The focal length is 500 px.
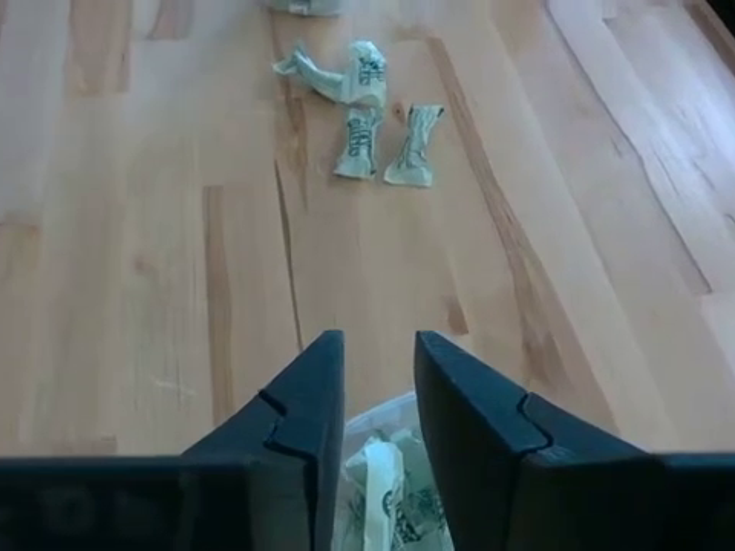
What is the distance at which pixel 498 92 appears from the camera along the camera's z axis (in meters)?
0.342

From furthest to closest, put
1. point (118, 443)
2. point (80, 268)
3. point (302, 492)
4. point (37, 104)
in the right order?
point (37, 104), point (80, 268), point (118, 443), point (302, 492)

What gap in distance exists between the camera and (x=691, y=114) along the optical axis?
0.350 metres

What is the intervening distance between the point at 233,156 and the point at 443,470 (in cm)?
25.2

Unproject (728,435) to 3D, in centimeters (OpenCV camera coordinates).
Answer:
(17.5, 7.8, 25.1)

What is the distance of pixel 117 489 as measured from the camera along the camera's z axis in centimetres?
3.3

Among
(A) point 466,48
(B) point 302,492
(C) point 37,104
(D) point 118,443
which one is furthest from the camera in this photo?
(A) point 466,48

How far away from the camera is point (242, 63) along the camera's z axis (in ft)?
1.093

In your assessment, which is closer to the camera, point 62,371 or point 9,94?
point 62,371

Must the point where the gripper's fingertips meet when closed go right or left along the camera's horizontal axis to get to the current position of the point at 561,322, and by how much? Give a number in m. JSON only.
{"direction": "right", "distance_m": 0.097}

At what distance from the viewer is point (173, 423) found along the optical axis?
0.226 metres

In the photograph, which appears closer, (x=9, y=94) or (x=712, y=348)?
(x=712, y=348)

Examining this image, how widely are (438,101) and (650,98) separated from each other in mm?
151

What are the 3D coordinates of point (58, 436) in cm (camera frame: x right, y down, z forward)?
(-14.0, 7.3, 21.8)

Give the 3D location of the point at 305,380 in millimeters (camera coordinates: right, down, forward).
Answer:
(-10, 17, 79)

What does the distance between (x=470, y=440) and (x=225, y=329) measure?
192 mm

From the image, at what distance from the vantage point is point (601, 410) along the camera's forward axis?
249mm

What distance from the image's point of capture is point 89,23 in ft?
1.106

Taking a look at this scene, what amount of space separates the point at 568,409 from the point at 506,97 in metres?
0.208

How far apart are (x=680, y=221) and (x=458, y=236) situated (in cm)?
13.8

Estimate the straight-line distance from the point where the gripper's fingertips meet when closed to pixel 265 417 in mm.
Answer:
47

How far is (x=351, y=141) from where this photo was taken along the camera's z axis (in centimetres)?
30.0

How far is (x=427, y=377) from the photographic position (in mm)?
96

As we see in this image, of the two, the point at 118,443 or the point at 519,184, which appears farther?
the point at 519,184

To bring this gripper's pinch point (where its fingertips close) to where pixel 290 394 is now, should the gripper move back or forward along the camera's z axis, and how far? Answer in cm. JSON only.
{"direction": "back", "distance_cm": 3.6}

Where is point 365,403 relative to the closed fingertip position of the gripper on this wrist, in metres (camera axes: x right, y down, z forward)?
(-0.006, 0.043, 0.130)

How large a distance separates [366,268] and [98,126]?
18.9 cm
